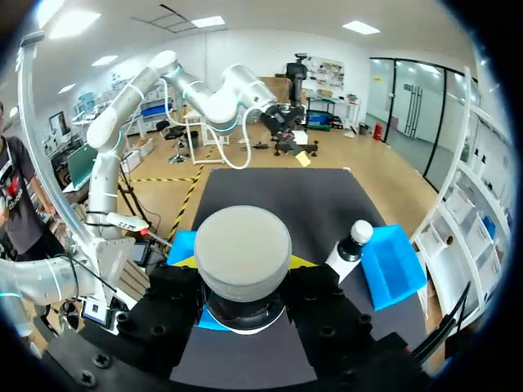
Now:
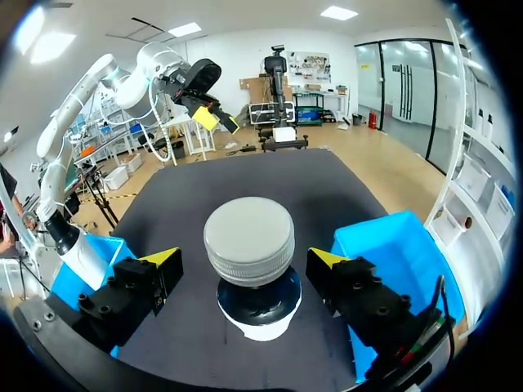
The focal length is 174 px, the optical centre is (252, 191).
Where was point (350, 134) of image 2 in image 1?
[355, 143]
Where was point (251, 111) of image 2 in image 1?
hidden
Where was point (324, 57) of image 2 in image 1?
[339, 65]
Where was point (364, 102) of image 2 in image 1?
[372, 112]
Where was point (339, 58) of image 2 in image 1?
[354, 68]
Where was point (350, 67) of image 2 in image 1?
[363, 78]
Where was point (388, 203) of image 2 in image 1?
[385, 214]
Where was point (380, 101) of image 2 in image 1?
[387, 115]
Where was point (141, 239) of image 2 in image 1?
hidden
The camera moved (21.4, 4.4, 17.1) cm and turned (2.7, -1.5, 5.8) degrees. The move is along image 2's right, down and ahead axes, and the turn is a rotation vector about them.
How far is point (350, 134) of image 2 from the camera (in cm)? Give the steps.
In image 1: (355, 143)
Lens distortion: too large to triangulate
Estimated depth ≈ 283.2 cm
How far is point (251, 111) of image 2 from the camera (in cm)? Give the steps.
In image 1: hidden, so can't triangulate
Estimated depth ≈ 331.0 cm
